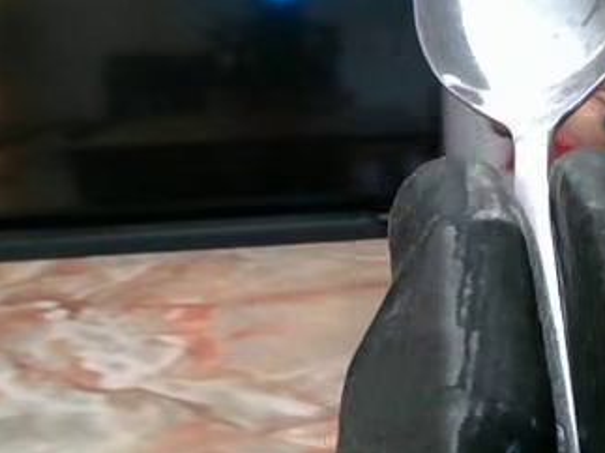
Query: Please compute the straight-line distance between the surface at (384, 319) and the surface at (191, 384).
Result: Approximately 51.8 centimetres
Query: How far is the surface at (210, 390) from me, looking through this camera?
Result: Approximately 55.7 centimetres
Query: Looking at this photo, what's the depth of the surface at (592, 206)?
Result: Approximately 7.6 centimetres
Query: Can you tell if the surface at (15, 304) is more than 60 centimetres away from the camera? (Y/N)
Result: Y
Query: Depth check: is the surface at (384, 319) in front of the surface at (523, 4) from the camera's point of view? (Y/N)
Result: Y
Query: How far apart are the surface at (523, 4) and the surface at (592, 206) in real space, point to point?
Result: Approximately 5.1 centimetres
